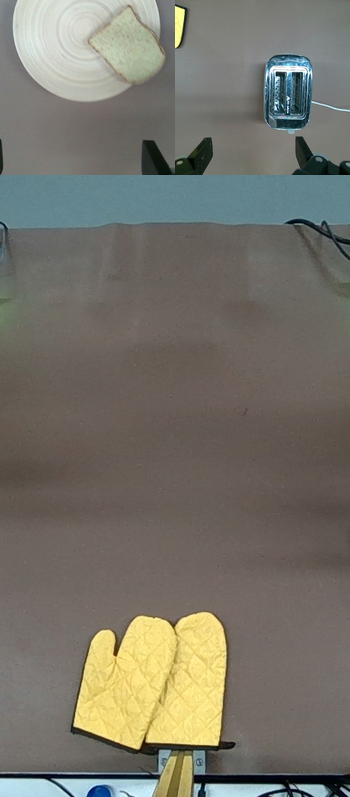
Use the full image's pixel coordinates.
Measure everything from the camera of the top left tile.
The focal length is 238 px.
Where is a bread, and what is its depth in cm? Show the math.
Location: (129, 46)
Opposite edges: (108, 24), (154, 75)
Size in pixels = √((154 - 108)² + (75 - 24)²) = 69 px
Actual size ≈ 14.2 cm
Depth = focal length · actual size / size in pixels = 238 · 14.2 / 69 = 49.0 cm
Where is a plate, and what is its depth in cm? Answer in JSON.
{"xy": [61, 32], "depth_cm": 51.5}
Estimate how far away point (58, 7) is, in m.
0.50
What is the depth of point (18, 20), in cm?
48.0
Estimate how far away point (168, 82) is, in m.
0.56
